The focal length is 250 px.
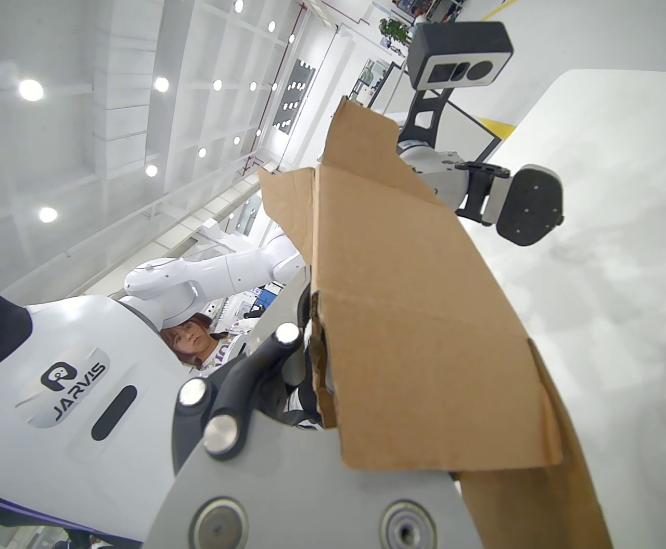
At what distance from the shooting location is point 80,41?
2.602 m

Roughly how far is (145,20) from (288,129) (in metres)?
3.604

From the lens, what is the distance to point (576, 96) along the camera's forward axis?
34.1 centimetres

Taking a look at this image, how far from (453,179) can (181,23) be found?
525.7cm

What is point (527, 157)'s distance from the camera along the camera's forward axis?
39.4 centimetres

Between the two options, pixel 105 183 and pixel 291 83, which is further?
pixel 291 83

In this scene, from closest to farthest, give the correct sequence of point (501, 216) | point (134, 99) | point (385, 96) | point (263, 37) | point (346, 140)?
point (346, 140), point (501, 216), point (385, 96), point (134, 99), point (263, 37)

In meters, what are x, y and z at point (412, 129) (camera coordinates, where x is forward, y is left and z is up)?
(0.250, -0.087, 0.135)

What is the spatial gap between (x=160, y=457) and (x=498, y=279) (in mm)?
535

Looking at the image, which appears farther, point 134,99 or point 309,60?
point 309,60

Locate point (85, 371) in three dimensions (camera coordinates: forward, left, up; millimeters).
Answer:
(276, 294, -136)

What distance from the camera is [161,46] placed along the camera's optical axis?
11.688 feet

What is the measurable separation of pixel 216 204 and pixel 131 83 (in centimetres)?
311.2

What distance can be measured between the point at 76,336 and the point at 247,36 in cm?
643.3

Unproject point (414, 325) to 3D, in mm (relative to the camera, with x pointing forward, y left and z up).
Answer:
(62, -22, -17)

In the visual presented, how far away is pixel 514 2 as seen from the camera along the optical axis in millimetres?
1753

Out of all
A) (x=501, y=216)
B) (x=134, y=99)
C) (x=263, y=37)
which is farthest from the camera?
(x=263, y=37)

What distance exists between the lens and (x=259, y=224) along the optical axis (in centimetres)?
641.6

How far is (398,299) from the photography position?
0.066 metres

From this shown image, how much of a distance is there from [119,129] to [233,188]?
3.097 metres

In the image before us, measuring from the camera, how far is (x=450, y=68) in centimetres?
16.8

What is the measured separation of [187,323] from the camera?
3.258ft

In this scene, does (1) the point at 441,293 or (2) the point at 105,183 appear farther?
(2) the point at 105,183
